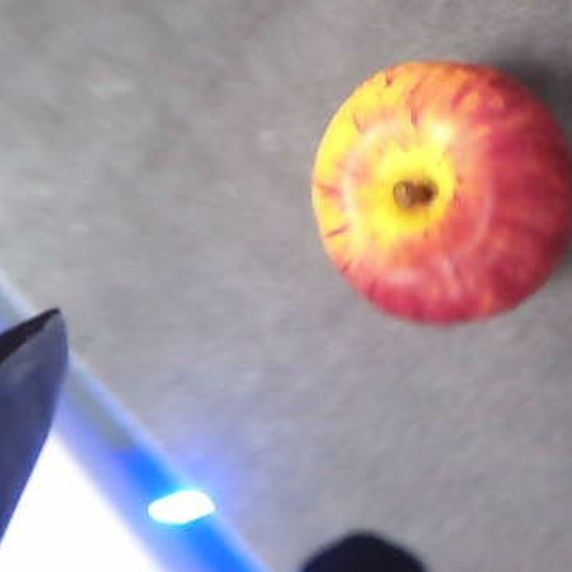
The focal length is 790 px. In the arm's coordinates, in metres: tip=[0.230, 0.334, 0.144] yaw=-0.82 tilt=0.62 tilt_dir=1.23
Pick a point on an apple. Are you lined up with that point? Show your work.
Apple: at (444, 189)
Where the gripper would land, going straight down: (439, 327)
Gap right in the image ≈ 0.003 m
Gap up in the image ≈ 0.034 m
Image right, in the arm's axes = (cos(yaw), sin(yaw)) = (cos(-0.82), sin(-0.82)) = (0.682, -0.731)
Image up, in the arm's axes = (-sin(yaw), cos(yaw)) = (0.731, 0.682)
Move = gap right × image right + gap up × image up = 0.003 × (0.682, -0.731) + 0.034 × (0.731, 0.682) = (0.027, 0.021) m
Goal = tip + move = (0.230, 0.334) + (0.027, 0.021) = (0.257, 0.355) m
Distance to move = √(0.027² + 0.021²) = 0.034 m
Lined up (within 0.02 m)? 0.034 ≥ 0.02, so no
